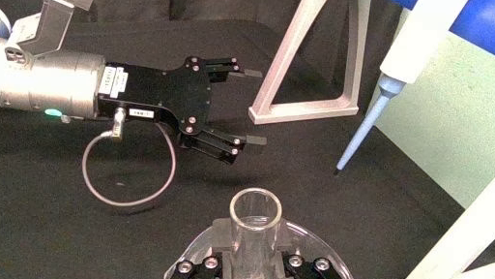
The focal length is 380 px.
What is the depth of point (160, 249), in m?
0.336
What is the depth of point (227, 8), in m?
0.794
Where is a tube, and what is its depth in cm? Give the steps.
Pixel: (254, 206)
Endpoints: (232, 248), (275, 248)
Span in the image = 275 - 232 = 43 px
Actual span ≈ 1.6 cm
Depth = focal length * actual span / span in the image = 380 * 1.6 / 43 = 14.1 cm
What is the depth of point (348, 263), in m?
0.357
